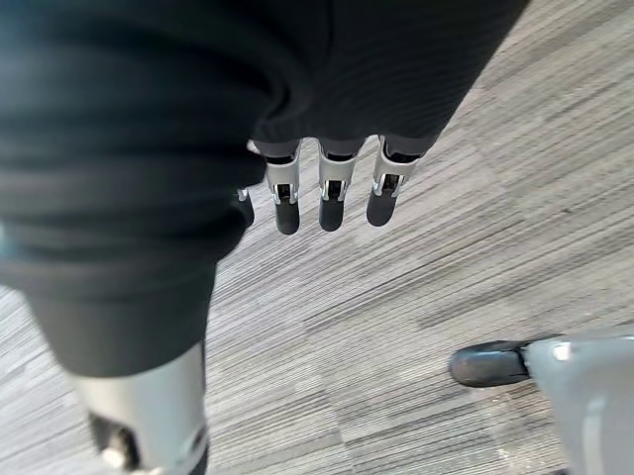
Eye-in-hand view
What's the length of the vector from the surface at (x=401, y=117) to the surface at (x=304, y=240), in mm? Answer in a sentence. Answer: They're about 642 mm apart.
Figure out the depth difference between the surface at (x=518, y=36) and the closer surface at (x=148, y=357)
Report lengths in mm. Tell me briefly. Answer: Approximately 526 mm.
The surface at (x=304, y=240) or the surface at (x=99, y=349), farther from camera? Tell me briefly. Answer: The surface at (x=304, y=240), I'd say.
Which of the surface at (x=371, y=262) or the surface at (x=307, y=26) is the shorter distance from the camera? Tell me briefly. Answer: the surface at (x=307, y=26)
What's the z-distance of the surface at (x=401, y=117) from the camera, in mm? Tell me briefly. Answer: Estimated at 81 mm.
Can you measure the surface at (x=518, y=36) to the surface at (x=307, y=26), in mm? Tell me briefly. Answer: About 777 mm.
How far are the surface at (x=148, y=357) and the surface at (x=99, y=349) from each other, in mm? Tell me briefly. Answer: Approximately 8 mm.
